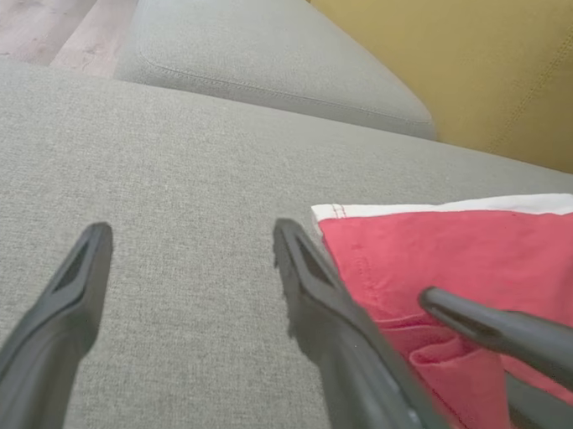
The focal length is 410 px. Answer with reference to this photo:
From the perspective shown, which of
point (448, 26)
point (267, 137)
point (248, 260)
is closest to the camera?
point (248, 260)

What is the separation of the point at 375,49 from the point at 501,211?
912mm

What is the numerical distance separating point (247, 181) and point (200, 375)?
6.27 inches

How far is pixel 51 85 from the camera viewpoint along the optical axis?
13.93 inches

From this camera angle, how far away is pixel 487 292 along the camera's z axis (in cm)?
22.8

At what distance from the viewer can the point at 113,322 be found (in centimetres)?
18.7

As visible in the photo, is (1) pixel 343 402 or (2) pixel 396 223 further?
(2) pixel 396 223

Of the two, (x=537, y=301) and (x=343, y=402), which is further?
(x=537, y=301)

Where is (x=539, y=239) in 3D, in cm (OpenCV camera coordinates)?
(13.6, 1.3, 25.9)

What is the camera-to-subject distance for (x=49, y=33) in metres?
1.384

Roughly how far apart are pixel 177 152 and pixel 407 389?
0.276 m

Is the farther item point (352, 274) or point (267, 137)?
point (267, 137)

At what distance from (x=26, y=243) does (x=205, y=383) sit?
0.120 meters

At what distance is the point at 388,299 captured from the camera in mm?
214

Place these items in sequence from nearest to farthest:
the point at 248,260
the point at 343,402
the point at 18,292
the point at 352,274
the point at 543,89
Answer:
the point at 343,402, the point at 18,292, the point at 352,274, the point at 248,260, the point at 543,89

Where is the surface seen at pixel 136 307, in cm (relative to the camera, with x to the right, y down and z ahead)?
(-7.4, 4.7, 19.7)

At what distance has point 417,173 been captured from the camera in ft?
1.384

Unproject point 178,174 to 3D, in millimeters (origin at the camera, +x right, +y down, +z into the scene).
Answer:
(-78, -29, 290)

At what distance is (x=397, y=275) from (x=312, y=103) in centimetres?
49.7

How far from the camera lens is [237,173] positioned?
12.47 inches

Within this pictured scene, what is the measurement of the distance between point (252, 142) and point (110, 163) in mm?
136

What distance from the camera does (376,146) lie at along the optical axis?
1.498 ft

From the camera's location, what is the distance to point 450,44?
842 mm
